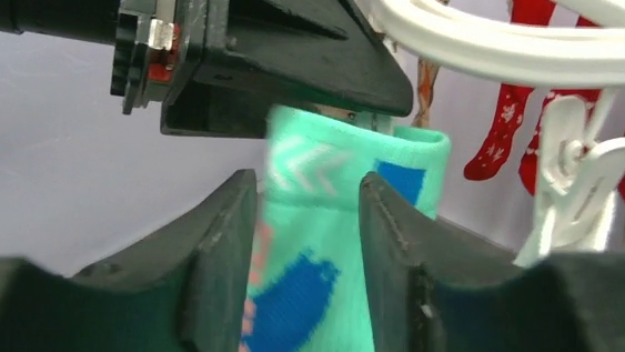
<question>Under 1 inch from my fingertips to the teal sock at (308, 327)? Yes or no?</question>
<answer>No.</answer>
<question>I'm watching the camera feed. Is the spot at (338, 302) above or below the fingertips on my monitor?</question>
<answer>Below.</answer>
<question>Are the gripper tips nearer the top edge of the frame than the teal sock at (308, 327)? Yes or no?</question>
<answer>Yes.</answer>
